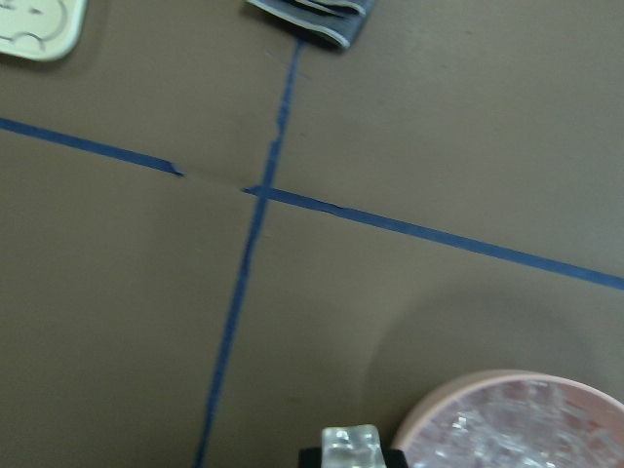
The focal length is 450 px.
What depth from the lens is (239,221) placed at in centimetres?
40.1

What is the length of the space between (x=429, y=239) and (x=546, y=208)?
0.342 ft

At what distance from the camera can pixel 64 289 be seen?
0.407 meters

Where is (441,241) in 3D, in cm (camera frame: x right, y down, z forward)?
(11.2, 0.8, 39.5)

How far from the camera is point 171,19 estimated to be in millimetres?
403

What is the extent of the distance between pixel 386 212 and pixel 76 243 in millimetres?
280

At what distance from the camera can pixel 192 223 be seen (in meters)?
0.403

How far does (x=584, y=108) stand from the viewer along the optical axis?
390 mm

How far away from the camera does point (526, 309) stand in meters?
0.392

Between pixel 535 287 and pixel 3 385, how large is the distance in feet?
1.592

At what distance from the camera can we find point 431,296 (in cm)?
39.5

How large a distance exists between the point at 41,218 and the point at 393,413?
14.17 inches

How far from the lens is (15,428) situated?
409 mm

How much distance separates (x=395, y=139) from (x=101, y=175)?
0.866 feet

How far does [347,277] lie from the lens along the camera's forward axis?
0.398 meters

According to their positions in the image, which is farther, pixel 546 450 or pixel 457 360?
pixel 457 360

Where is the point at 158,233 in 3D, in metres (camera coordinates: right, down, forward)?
(-0.138, 0.001, 0.404)

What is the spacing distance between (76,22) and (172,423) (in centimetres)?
36.9

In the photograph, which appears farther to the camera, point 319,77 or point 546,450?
point 319,77

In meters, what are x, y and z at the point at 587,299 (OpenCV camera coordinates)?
(0.238, 0.058, 0.390)
